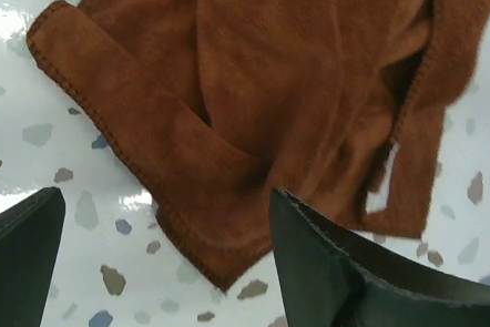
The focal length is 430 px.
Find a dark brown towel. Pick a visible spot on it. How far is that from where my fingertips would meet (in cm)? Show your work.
Where the fingertips would meet: at (163, 198), depth ~ 14.8 cm
Dark brown towel: at (275, 28), depth ~ 19.1 cm
Ahead = object depth - fingertip depth = 19.1 - 14.8 = 4.3 cm
Right of the fingertips ~ 4.7 cm
Down from the fingertips ~ -6.8 cm
Total distance = sqrt(ahead**2 + right**2 + down**2) = sqrt(4.3**2 + 4.7**2 + (-6.8)**2) = 9.3 cm
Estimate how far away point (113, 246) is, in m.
0.23
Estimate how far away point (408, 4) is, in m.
0.21
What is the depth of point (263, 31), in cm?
19.3
